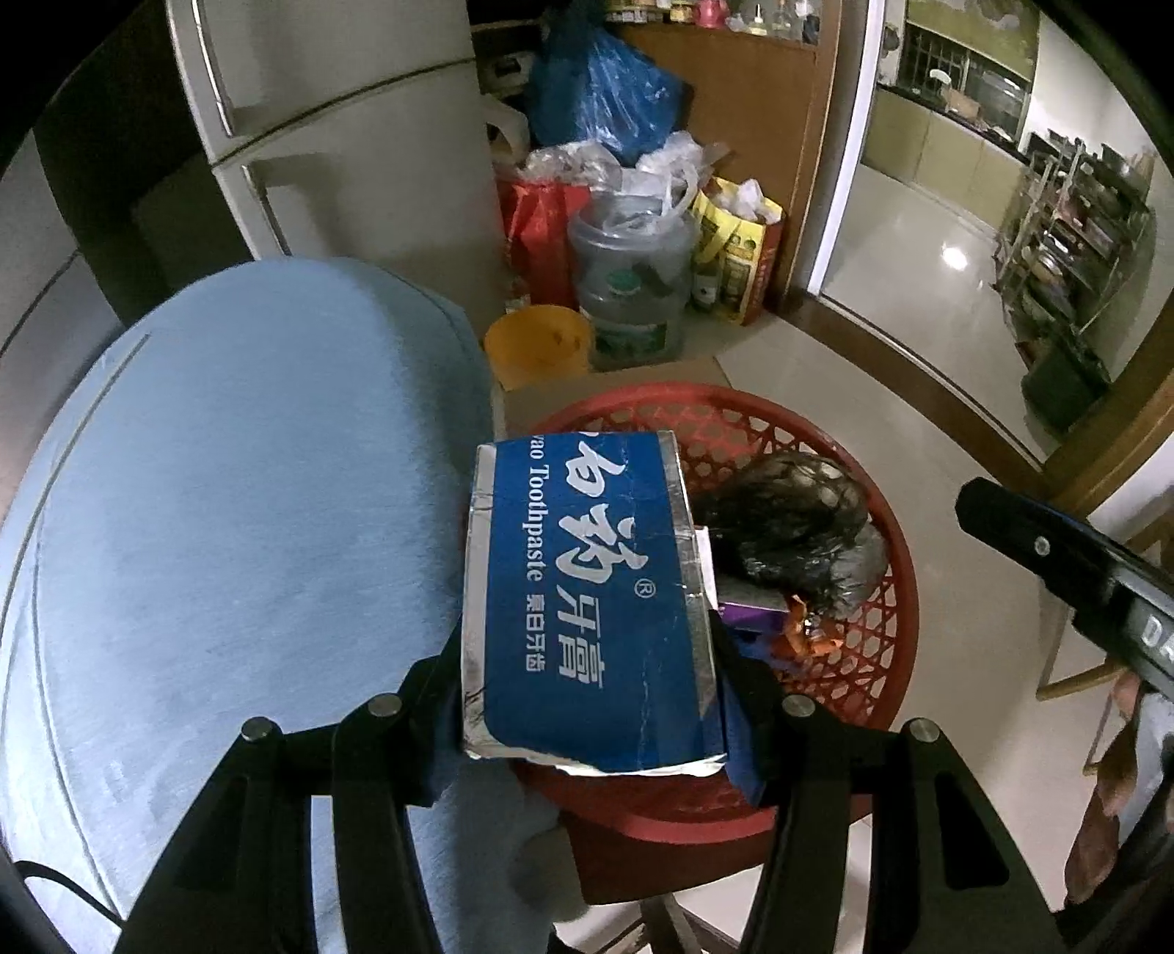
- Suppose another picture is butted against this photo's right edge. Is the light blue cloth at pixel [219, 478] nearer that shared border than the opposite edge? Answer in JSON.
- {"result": "no"}
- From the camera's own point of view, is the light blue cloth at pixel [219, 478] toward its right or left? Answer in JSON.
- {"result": "left"}
